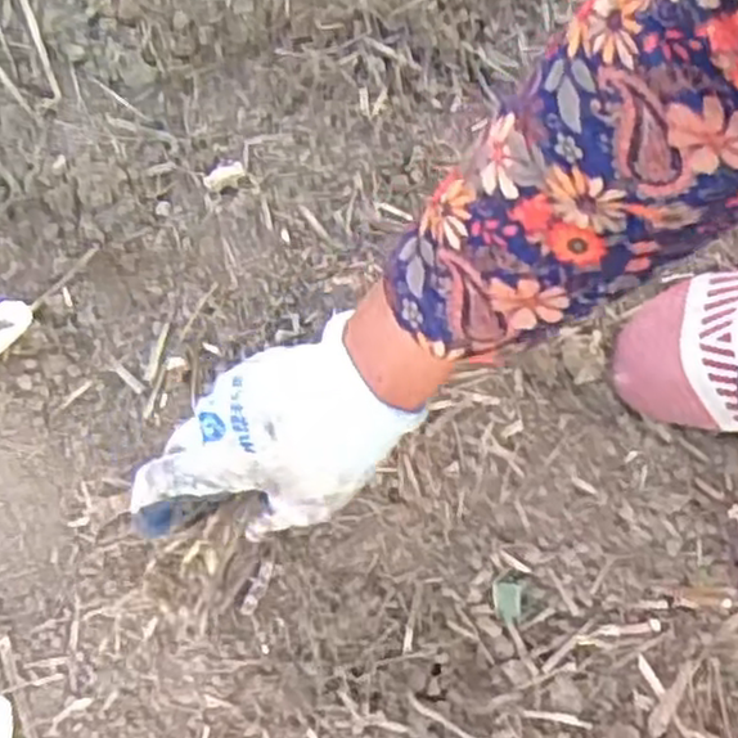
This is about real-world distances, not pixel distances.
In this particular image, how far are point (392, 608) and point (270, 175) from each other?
254mm

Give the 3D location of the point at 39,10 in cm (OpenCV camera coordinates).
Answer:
(-21.3, -23.1, 56.4)

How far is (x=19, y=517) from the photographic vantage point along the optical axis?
0.491m

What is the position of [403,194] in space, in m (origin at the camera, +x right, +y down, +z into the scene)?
(0.020, -0.104, 0.533)

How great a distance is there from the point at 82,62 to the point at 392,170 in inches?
8.46

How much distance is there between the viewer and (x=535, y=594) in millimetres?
490

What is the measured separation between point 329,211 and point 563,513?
0.703 feet

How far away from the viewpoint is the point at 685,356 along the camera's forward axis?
506 mm

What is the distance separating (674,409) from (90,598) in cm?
32.5

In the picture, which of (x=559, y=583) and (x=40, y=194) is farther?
(x=40, y=194)

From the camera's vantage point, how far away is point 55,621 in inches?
18.21

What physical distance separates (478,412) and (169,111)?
275mm

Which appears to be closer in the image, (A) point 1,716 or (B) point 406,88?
(A) point 1,716

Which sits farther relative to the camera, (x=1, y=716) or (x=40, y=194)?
(x=40, y=194)

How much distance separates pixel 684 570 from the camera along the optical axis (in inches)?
19.32

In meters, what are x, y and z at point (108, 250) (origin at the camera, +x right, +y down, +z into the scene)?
(-0.156, -0.072, 0.540)

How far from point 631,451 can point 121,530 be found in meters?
0.278

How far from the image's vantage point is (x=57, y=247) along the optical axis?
547 mm

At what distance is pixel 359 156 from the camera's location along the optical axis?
1.761 feet

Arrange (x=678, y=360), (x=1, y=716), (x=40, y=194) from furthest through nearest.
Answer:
1. (x=40, y=194)
2. (x=678, y=360)
3. (x=1, y=716)

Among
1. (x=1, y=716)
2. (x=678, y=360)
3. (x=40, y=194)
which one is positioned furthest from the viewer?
(x=40, y=194)

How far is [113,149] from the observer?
1.816 ft

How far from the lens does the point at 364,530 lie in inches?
19.22
